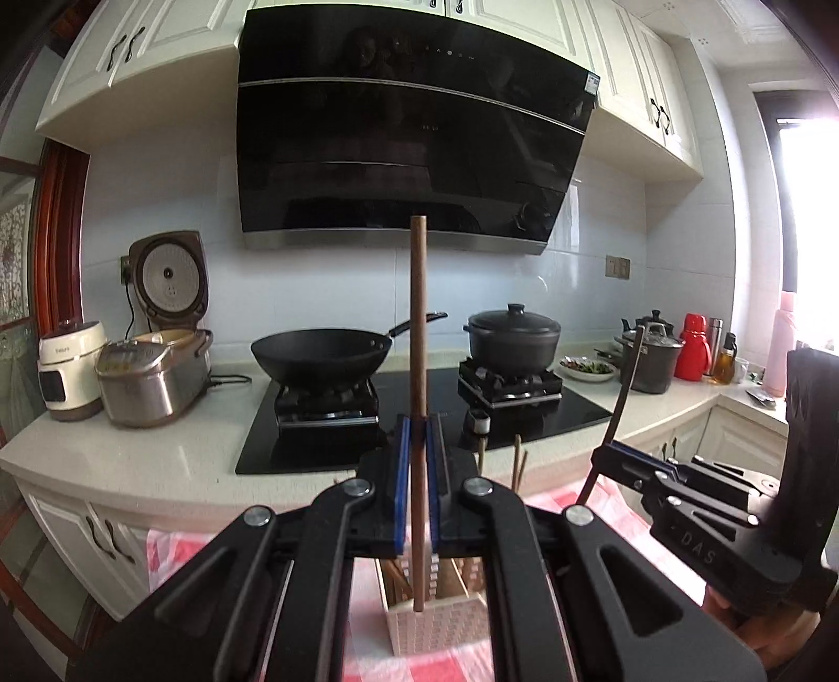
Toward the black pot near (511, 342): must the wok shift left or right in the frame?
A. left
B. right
B
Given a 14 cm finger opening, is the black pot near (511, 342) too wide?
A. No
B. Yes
B
